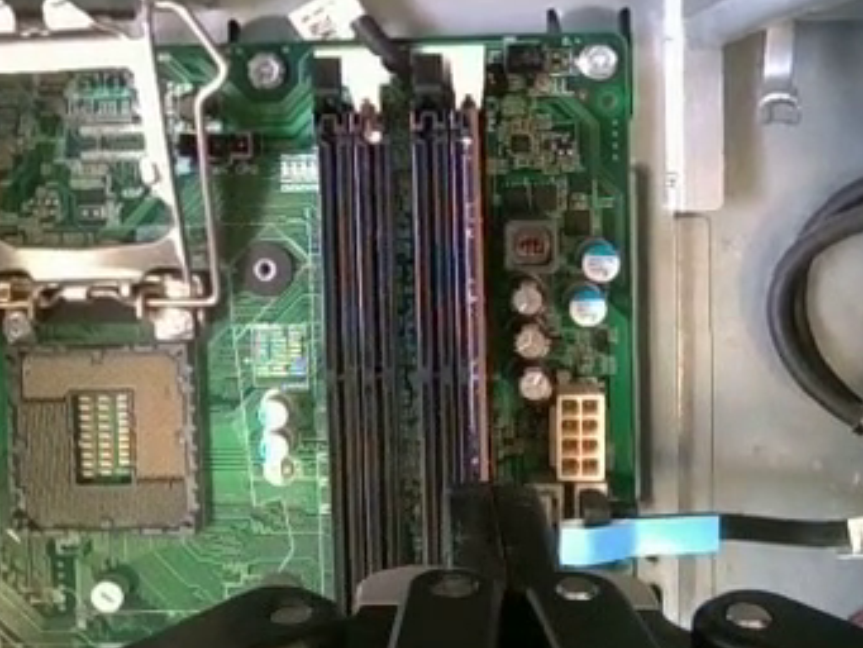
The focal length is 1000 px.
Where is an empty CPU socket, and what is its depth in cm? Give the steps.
Position in the image: (97, 426)
Edges: (13, 439), (193, 439)
Size in pixels = 193 - 13 = 180 px
Real size ≈ 4.1 cm
Depth = focal length × real size / size in pixels = 1000 × 4.1 / 180 = 22.8 cm
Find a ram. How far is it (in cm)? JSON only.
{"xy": [446, 322], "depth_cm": 21.6}
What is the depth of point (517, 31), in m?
0.228
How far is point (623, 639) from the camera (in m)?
0.102
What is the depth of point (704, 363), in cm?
23.5
